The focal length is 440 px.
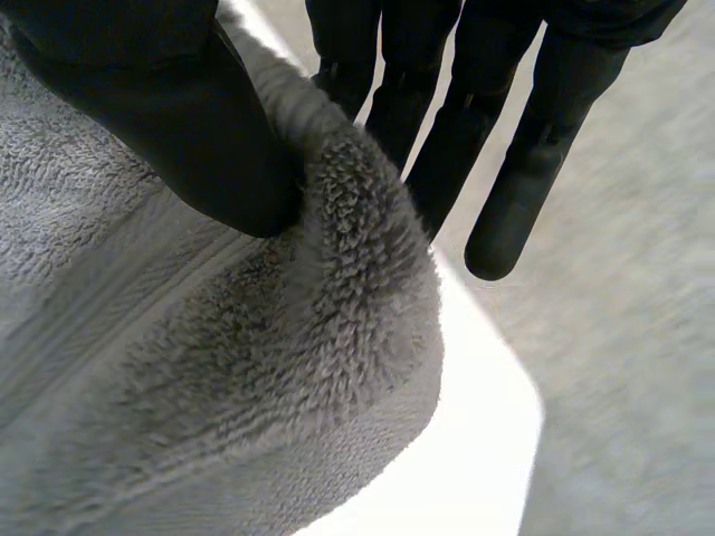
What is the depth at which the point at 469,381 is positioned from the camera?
1.795ft

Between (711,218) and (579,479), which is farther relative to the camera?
(579,479)

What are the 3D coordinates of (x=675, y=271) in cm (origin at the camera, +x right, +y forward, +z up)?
(39.3, 53.2, -0.9)

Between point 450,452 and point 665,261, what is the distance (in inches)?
13.95

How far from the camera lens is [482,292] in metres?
0.65

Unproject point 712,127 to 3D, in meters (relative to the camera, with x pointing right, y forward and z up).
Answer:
(0.391, 0.476, 0.149)

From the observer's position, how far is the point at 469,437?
486 mm

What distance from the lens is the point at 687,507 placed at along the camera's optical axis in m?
0.61

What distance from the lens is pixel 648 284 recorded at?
549 millimetres

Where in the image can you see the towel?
[225,391]

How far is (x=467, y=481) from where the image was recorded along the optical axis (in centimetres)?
44.7

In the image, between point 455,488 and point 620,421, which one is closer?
point 455,488

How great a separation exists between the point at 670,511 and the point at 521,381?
10.69 inches

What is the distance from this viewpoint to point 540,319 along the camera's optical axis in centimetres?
62.3

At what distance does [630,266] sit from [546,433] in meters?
0.29

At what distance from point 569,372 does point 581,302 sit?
0.11 meters

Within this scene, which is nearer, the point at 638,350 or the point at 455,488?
the point at 455,488

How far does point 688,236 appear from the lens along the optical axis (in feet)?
1.69
